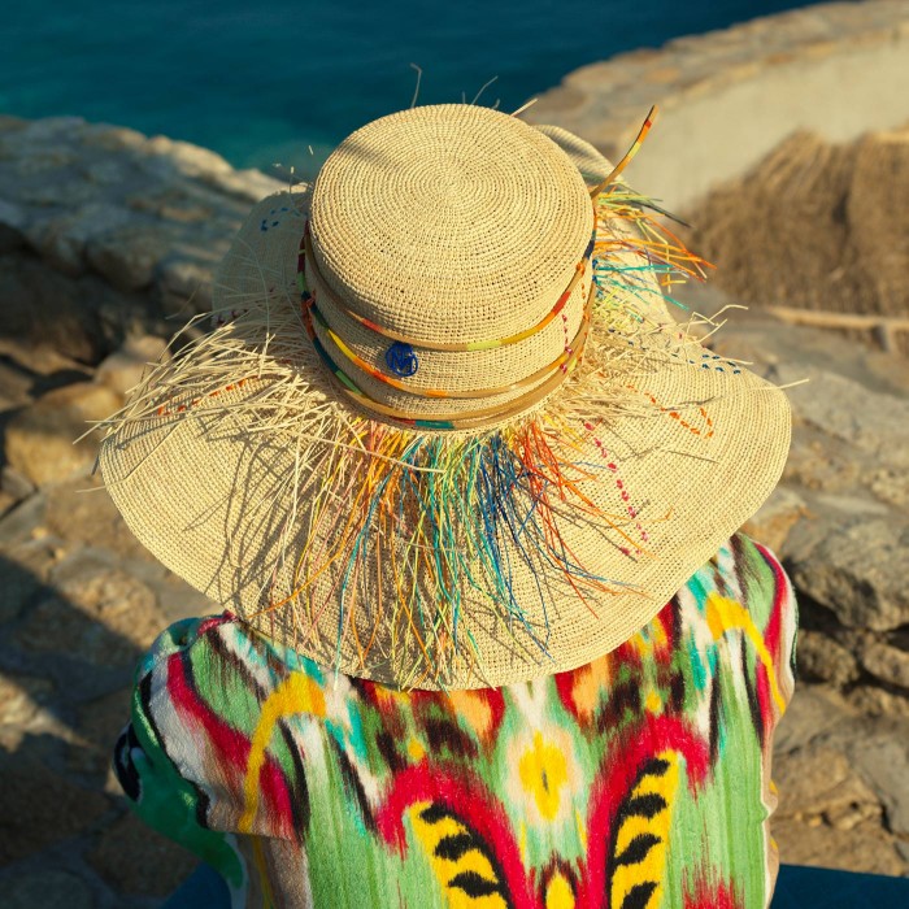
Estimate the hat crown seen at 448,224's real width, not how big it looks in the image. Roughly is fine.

168mm.

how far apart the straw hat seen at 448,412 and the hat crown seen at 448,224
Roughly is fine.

120mm.

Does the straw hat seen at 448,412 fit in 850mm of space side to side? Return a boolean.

True

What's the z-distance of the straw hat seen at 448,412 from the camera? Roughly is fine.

1172mm.

